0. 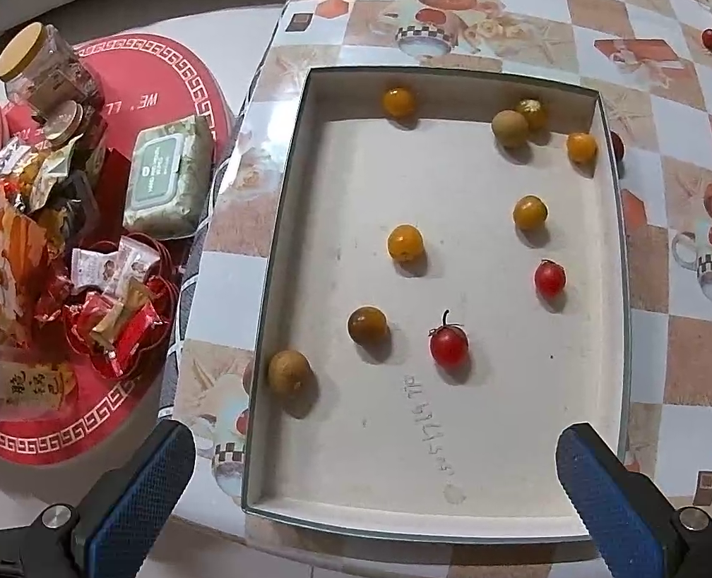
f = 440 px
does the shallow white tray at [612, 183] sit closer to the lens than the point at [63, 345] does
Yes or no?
yes
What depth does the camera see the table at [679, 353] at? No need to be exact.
24 cm
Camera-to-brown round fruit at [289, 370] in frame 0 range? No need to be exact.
24 cm
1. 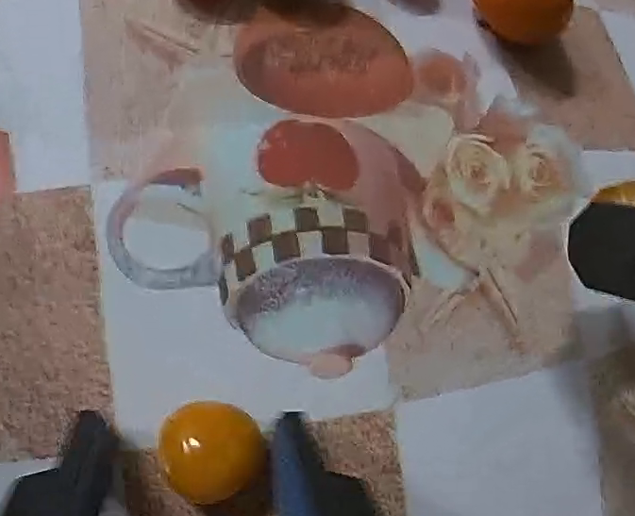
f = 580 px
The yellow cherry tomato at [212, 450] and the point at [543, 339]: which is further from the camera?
the point at [543, 339]
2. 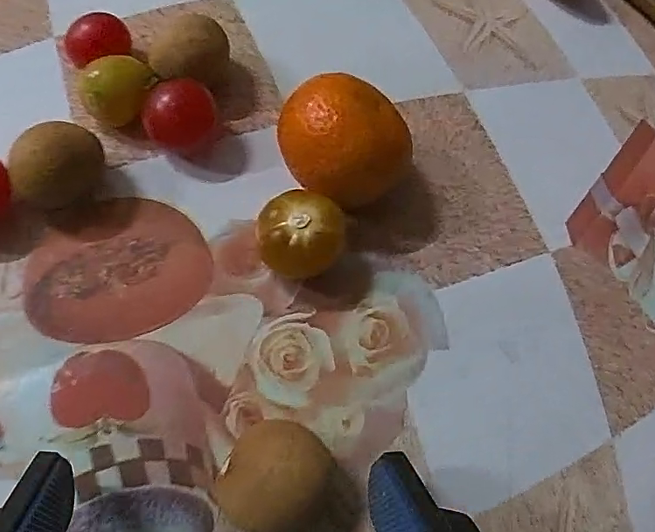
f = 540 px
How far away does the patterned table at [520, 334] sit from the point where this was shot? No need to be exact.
16 cm
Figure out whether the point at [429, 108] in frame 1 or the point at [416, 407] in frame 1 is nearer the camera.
the point at [416, 407] in frame 1
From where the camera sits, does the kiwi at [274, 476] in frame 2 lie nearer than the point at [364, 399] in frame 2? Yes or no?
yes
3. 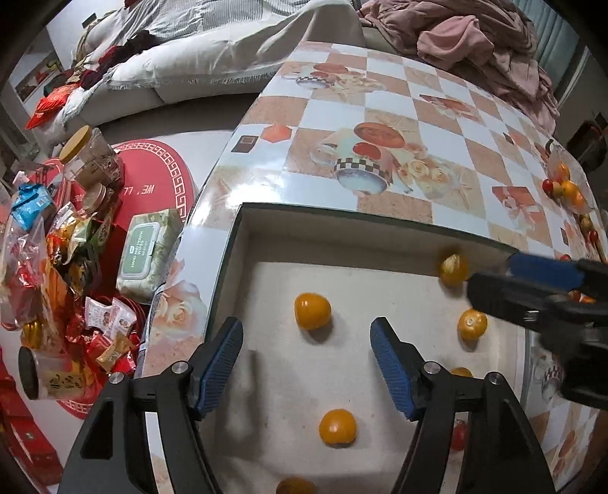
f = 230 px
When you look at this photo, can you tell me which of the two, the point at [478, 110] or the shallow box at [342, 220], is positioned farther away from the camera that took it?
the point at [478, 110]
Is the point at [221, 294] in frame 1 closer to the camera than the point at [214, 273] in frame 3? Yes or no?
yes
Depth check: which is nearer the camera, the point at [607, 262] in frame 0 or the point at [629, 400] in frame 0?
the point at [629, 400] in frame 0
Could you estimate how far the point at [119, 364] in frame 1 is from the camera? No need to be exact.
12 cm
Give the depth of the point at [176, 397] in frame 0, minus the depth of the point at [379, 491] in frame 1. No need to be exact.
14 cm
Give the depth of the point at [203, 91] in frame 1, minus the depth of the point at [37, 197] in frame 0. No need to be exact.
-32 cm
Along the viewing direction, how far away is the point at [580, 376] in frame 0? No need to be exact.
24 cm
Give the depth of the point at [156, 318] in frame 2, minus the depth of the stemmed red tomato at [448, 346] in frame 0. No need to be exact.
-10 cm
